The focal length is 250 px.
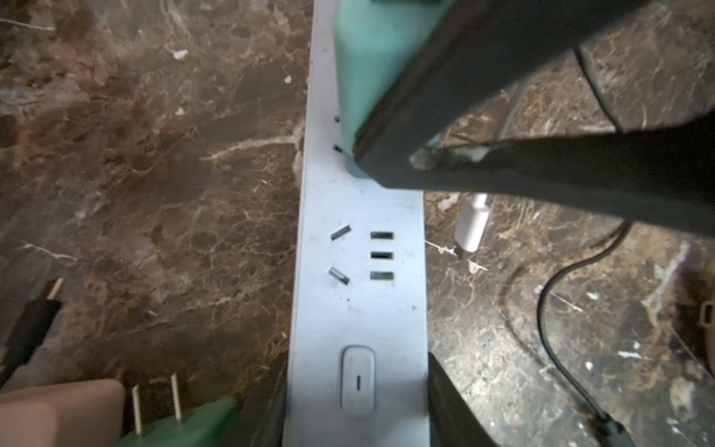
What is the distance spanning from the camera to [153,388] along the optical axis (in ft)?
0.328

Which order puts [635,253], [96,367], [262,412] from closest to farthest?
1. [262,412]
2. [96,367]
3. [635,253]

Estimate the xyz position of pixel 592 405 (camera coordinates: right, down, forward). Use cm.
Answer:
(10.3, 7.4, 10.8)

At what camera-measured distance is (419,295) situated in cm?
8.2

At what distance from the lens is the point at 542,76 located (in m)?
0.141

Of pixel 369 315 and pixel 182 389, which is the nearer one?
pixel 369 315

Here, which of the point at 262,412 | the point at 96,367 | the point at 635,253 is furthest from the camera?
the point at 635,253

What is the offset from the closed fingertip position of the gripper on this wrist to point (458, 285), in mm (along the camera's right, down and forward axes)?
(48, -24, 20)

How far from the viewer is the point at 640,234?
0.414 feet

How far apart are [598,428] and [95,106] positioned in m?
0.268

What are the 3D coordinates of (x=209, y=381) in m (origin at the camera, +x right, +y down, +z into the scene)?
(-0.059, 0.060, 0.102)

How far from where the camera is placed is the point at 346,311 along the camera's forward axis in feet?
0.262

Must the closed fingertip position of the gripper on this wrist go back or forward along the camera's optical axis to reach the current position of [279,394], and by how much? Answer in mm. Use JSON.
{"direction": "back", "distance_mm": 22}

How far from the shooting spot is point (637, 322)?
4.63 inches

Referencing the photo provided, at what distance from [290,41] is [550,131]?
5.80 inches

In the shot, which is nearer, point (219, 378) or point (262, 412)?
point (262, 412)

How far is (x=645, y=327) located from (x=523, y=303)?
0.196 ft

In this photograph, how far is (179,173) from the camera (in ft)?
0.385

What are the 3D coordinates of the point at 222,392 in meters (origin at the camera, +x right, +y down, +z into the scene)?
(-0.053, 0.064, 0.101)

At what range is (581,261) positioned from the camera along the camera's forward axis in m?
0.117

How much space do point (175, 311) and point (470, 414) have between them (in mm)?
114

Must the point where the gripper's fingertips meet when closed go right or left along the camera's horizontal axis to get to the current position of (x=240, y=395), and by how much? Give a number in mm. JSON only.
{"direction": "left", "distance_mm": 46}

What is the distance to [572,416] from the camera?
4.25 inches

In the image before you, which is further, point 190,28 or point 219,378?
point 190,28

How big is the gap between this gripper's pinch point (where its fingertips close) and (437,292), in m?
0.047

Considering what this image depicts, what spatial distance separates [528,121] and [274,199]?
0.139m
